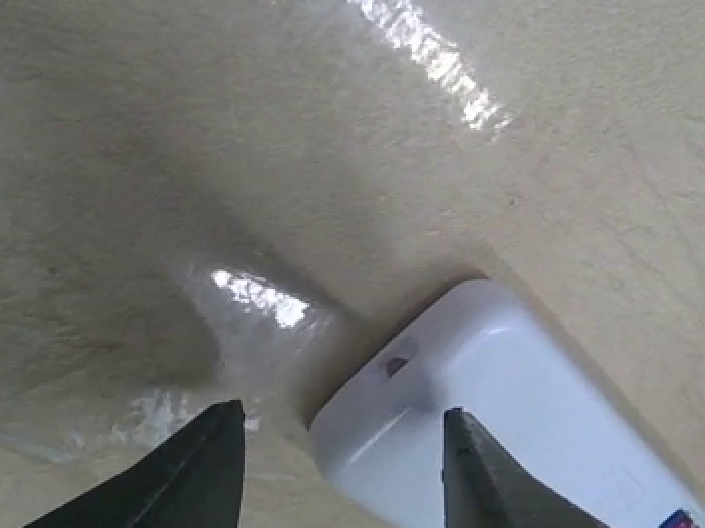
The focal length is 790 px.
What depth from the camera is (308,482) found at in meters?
0.178

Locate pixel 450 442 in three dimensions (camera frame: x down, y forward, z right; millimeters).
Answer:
(29, 127, 16)

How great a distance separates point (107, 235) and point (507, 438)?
92mm

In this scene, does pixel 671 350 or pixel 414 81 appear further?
pixel 671 350

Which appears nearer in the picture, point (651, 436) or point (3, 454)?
point (3, 454)

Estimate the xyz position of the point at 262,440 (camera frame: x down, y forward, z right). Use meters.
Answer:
(0.038, 0.168, -0.019)

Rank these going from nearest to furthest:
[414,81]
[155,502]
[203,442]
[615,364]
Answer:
1. [155,502]
2. [203,442]
3. [414,81]
4. [615,364]

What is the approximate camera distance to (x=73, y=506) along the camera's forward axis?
9.4 centimetres

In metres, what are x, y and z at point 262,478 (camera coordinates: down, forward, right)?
(0.048, 0.173, -0.020)

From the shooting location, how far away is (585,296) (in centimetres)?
17.9

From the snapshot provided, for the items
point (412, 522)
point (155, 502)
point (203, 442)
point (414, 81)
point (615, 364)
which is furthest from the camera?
point (615, 364)

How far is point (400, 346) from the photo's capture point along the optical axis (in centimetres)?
15.9

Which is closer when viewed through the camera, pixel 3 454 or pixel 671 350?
pixel 3 454

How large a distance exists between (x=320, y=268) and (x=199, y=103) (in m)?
0.040

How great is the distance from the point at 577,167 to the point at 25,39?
0.344 ft

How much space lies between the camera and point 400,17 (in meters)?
0.134

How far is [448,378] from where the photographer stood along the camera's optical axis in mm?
152

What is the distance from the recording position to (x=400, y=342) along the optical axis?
0.160 meters

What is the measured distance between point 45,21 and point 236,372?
7.3cm

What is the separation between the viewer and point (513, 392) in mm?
161

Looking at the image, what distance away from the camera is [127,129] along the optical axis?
0.421 feet

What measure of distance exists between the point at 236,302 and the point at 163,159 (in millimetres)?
32

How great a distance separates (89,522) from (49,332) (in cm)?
6.0
